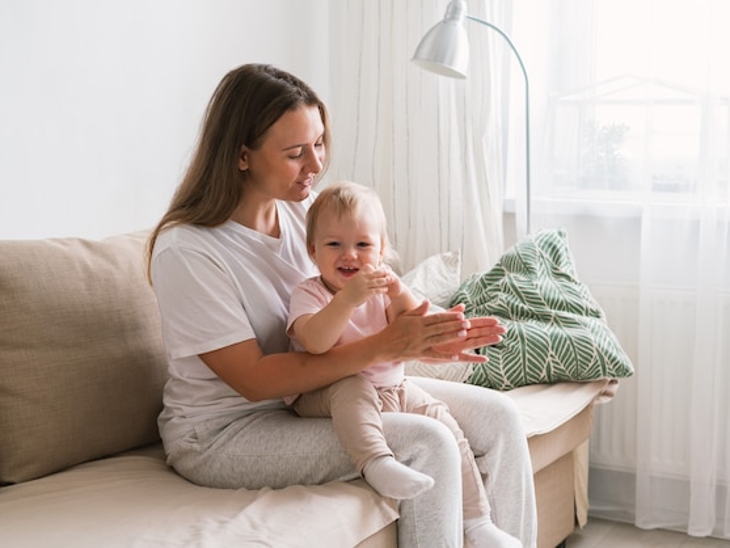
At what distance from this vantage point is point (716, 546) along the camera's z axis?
2929mm

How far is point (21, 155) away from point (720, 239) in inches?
73.4

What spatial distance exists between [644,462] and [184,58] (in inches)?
70.5

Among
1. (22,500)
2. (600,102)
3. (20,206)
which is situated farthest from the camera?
(600,102)

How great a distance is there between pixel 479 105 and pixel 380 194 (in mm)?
453

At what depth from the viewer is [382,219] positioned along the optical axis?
6.70 feet

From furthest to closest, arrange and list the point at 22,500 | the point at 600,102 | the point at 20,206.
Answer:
the point at 600,102 > the point at 20,206 > the point at 22,500

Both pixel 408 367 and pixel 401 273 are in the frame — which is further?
pixel 401 273

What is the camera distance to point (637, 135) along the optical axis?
304 cm

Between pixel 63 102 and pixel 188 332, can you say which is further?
pixel 63 102

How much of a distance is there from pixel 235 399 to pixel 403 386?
1.08 feet

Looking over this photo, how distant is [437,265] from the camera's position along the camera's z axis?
3.01m

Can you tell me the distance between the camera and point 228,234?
2.03 meters

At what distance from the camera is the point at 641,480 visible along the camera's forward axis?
305cm

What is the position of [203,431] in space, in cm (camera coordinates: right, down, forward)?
(-31, 30, 197)

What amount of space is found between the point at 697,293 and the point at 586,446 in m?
0.54

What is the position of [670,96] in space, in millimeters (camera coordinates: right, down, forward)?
(878, -511, 2957)

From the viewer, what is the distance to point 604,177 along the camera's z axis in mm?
3097

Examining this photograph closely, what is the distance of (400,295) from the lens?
6.53 feet

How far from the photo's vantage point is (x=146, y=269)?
7.35 feet

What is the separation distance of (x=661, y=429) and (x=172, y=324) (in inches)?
66.8

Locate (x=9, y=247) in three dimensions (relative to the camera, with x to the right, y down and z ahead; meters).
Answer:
(-0.70, -0.05, 2.03)

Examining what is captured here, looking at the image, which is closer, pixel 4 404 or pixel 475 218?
pixel 4 404
